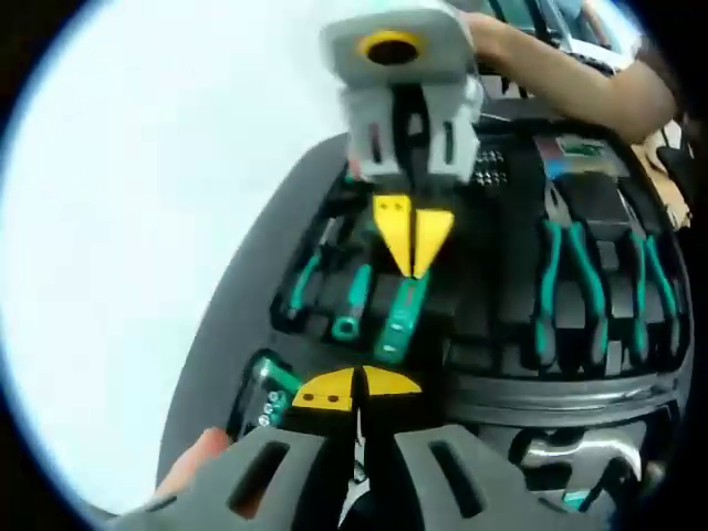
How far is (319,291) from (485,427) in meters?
0.17

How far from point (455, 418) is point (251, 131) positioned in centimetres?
56.4

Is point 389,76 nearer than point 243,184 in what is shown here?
Yes

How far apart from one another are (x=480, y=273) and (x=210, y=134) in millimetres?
493

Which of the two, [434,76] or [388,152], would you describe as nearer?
[434,76]

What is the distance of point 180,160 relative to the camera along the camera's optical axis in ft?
0.98

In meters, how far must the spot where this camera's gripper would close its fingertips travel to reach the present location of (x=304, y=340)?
0.06

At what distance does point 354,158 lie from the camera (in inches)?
5.37

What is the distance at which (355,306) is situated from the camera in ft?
0.56

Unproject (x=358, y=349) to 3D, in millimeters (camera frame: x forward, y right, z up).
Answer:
(152, 0, -56)

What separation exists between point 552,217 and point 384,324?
0.15 m

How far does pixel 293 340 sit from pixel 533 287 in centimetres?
17.8

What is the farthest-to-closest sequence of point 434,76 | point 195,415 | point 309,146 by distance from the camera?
point 309,146 → point 195,415 → point 434,76

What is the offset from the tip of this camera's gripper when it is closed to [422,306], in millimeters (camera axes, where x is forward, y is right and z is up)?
(23, 44, 24)

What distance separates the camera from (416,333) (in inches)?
5.53

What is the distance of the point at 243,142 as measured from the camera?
1.318ft

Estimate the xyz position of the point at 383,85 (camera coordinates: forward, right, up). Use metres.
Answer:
(0.108, 0.014, 0.106)

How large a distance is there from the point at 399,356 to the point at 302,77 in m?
0.71

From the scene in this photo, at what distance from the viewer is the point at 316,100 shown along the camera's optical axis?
55.1cm

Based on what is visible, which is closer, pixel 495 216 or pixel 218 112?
pixel 495 216

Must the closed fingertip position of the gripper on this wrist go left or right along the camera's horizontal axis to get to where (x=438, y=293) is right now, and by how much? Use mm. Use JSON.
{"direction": "right", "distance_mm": 55}

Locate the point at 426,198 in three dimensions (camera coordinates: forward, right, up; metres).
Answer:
(0.129, 0.039, 0.039)

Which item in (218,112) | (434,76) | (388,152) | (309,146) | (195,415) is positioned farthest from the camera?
(309,146)

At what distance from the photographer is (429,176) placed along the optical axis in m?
0.12

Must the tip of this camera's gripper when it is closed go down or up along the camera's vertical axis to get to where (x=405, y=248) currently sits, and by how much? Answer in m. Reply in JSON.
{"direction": "up", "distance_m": 0.061}

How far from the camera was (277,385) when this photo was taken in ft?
0.54

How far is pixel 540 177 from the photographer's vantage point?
14.9 centimetres
